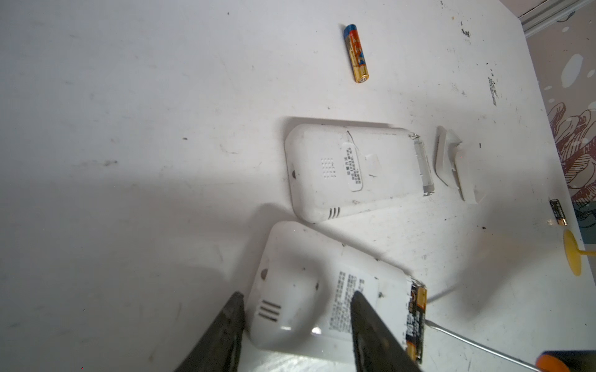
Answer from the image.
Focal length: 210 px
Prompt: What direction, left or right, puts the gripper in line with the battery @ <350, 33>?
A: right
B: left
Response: A

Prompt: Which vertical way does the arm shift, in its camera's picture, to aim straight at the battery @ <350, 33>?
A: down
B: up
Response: B

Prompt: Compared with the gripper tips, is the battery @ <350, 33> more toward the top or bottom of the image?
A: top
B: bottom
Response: A

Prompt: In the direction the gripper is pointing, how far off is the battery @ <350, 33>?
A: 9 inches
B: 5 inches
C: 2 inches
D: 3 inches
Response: B

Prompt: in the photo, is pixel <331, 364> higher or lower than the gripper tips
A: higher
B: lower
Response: B

